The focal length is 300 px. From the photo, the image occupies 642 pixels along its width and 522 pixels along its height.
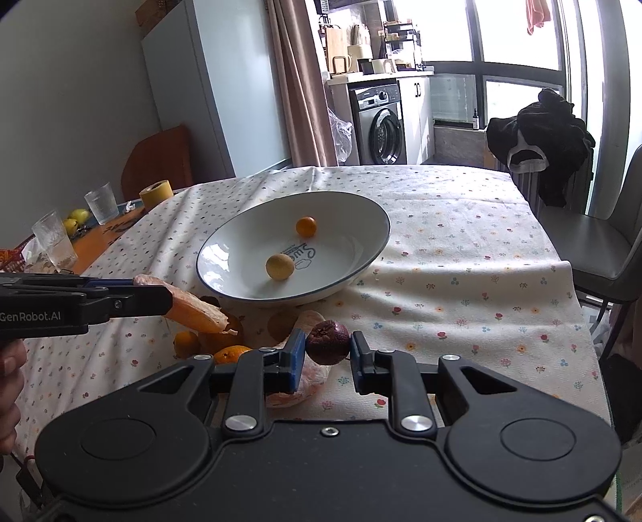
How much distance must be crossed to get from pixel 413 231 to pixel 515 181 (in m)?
0.996

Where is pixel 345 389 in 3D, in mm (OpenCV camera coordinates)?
(11, 86, 194)

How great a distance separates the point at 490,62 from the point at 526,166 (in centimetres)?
178.0

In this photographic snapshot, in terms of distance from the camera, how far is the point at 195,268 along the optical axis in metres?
0.353

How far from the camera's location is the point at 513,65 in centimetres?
173.6

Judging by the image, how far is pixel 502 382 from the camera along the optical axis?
6.8cm

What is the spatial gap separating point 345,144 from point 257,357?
5.325 ft

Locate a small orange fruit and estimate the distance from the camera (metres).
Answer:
(306, 226), 0.348 metres

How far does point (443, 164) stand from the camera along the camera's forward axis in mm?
2627

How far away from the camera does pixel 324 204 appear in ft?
1.217

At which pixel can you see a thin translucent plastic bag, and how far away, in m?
(197, 309), 0.189 m

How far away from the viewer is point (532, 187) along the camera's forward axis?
3.173 ft

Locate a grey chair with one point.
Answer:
(598, 249)

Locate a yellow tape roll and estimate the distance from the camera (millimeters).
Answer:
[157,192], 590 millimeters

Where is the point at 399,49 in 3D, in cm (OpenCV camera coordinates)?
(65.6, -201.7, 221.9)

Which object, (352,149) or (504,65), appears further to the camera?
(504,65)

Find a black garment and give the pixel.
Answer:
[542, 141]

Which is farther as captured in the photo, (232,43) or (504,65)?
(504,65)

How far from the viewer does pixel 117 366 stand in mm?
227

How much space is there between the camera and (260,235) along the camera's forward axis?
1.196 feet

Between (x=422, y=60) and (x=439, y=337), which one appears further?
(x=422, y=60)

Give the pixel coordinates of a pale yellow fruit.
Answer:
[280, 266]

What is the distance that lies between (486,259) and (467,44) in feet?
9.011
